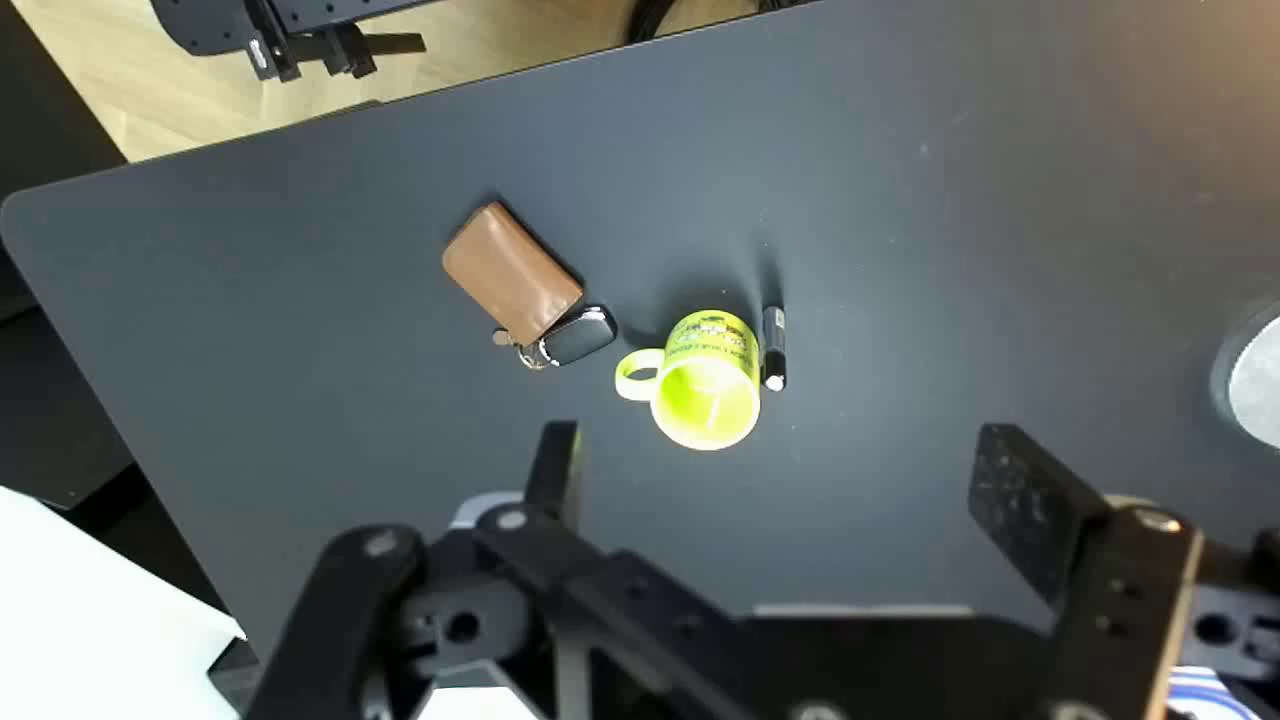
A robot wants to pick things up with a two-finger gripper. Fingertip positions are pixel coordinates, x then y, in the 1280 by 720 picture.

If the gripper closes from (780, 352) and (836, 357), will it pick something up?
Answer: No

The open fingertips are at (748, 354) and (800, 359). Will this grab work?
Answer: Yes

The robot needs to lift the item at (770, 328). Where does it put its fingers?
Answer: [[749, 362], [798, 360]]

